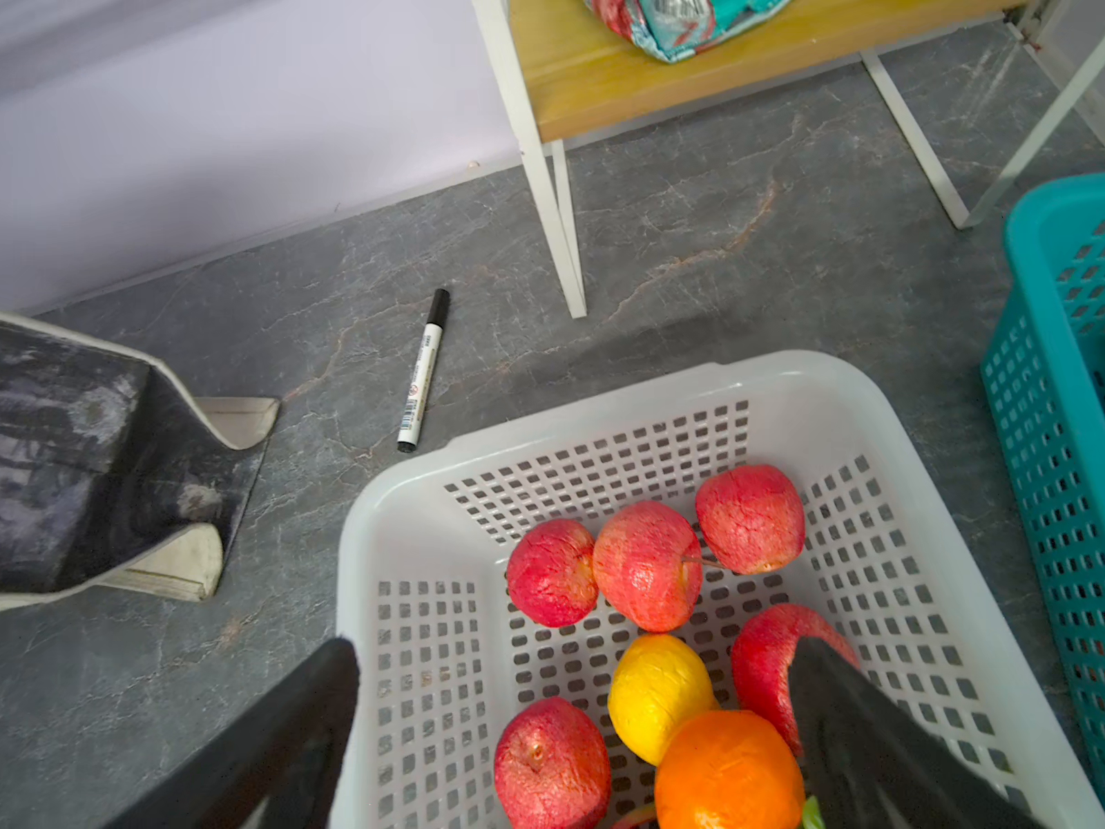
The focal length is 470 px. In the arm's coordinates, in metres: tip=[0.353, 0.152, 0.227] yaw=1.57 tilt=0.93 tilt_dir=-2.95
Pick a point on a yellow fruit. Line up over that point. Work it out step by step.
Yellow fruit: pixel (659, 695)
Spot straight below the gripper: (645, 646)
Error right in the picture ~ 0.006 m
Error up in the picture ~ -0.019 m
Picture right, in the arm's axes = (cos(yaw), sin(yaw)) = (cos(1.57), sin(1.57)) = (0.001, 1.000)
Picture up, in the arm's axes = (-sin(yaw), cos(yaw)) = (-1.000, 0.001)
Move = error right * picture right + error up * picture up = 0.006 * (0.001, 1.000) + (-0.019) * (-1.000, 0.001) = (0.019, 0.006) m
Goal = tip + move = (0.353, 0.152) + (0.019, 0.006) = (0.372, 0.158) m
Length of the move = sqrt(0.019**2 + 0.006**2) = 0.01992 m
Lined up before moving (within 0.02 m)? 0.01992 < 0.02, so yes
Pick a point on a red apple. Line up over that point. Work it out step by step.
Red apple: pixel (554, 769)
Spot straight below the gripper: (645, 646)
Error right in the picture ~ -0.045 m
Error up in the picture ~ -0.048 m
Picture right, in the arm's axes = (cos(yaw), sin(yaw)) = (cos(1.57), sin(1.57)) = (0.001, 1.000)
Picture up, in the arm's axes = (-sin(yaw), cos(yaw)) = (-1.000, 0.001)
Move = error right * picture right + error up * picture up = -0.045 * (0.001, 1.000) + (-0.048) * (-1.000, 0.001) = (0.048, -0.045) m
Goal = tip + move = (0.353, 0.152) + (0.048, -0.045) = (0.401, 0.107) m
Length of the move = sqrt(0.048**2 + (-0.045)**2) = 0.066 m
Lined up before moving (within 0.02 m)? 0.066 >= 0.02, so no
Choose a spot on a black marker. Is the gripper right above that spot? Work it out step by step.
Black marker: pixel (411, 421)
Spot straight below the gripper: (645, 646)
Error right in the picture ~ -0.175 m
Error up in the picture ~ 0.146 m
Picture right, in the arm's axes = (cos(yaw), sin(yaw)) = (cos(1.57), sin(1.57)) = (0.001, 1.000)
Picture up, in the arm's axes = (-sin(yaw), cos(yaw)) = (-1.000, 0.001)
Move = error right * picture right + error up * picture up = -0.175 * (0.001, 1.000) + 0.146 * (-1.000, 0.001) = (-0.146, -0.175) m
Goal = tip + move = (0.353, 0.152) + (-0.146, -0.175) = (0.207, -0.023) m
Length of the move = sqrt((-0.146)**2 + (-0.175)**2) = 0.228 m
Lined up (within 0.02 m)? 0.228 >= 0.02, so no
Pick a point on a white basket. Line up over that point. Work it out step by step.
White basket: pixel (457, 660)
Spot straight below the gripper: (645, 646)
Error right in the picture ~ -0.107 m
Error up in the picture ~ -0.007 m
Picture right, in the arm's axes = (cos(yaw), sin(yaw)) = (cos(1.57), sin(1.57)) = (0.001, 1.000)
Picture up, in the arm's axes = (-sin(yaw), cos(yaw)) = (-1.000, 0.001)
Move = error right * picture right + error up * picture up = -0.107 * (0.001, 1.000) + (-0.007) * (-1.000, 0.001) = (0.007, -0.107) m
Goal = tip + move = (0.353, 0.152) + (0.007, -0.107) = (0.360, 0.045) m
Length of the move = sqrt(0.007**2 + (-0.107)**2) = 0.107 m
Lined up before moving (within 0.02 m)? 0.107 >= 0.02, so no
